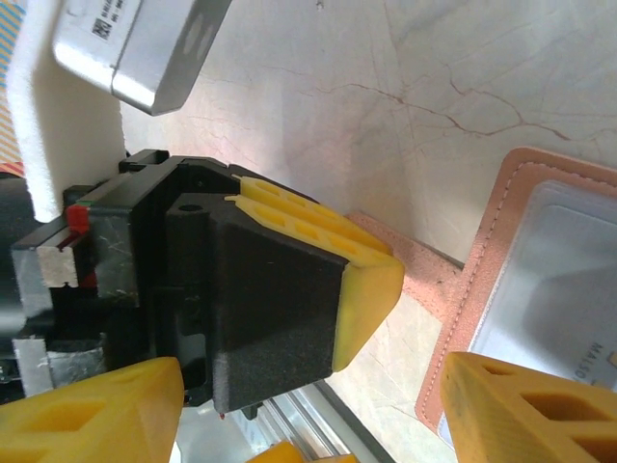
finger alignment to the sleeve at pixel x=597, y=362 (centimetres): right: 6.8, up: 0.6
distance camera to the sleeve at pixel x=597, y=362 (centimetres): 8.9
